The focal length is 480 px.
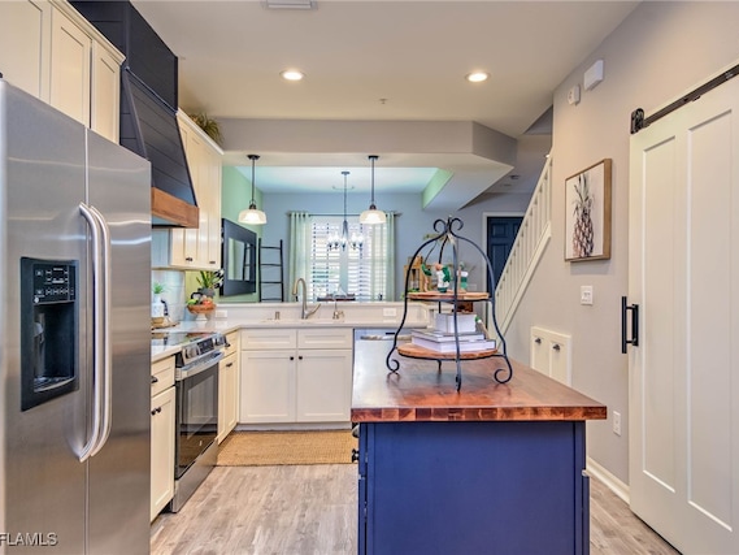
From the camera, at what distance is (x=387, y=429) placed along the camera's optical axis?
139 cm

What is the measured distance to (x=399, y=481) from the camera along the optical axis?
1.39m

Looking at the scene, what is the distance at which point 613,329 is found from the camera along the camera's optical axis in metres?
2.70

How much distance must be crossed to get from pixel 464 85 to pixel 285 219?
507cm

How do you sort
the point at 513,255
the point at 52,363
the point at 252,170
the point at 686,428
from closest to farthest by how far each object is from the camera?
the point at 52,363
the point at 686,428
the point at 513,255
the point at 252,170

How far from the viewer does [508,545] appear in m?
1.38

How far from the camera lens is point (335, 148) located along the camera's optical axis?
444 cm

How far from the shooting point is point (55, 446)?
4.15 ft

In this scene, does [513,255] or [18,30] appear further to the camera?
[513,255]

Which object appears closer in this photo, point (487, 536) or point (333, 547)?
point (487, 536)

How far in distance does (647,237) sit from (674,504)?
1240mm

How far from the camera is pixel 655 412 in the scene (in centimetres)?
225

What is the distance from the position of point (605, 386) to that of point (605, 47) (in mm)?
2023

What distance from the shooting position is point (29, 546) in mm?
1172

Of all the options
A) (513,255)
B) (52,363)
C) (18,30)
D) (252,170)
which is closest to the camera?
(52,363)

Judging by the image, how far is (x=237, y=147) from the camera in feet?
14.4

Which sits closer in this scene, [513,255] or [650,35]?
[650,35]

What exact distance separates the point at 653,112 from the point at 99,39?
8.70 ft

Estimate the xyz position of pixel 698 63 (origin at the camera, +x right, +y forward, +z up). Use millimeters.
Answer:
(1438, 2045, 937)

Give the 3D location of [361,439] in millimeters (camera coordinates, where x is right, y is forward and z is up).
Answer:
(-22, 1401, -476)

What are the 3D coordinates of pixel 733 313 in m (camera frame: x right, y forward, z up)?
(1.38, 1.77, -0.14)

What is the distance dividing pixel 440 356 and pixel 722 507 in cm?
134

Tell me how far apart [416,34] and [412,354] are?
207cm
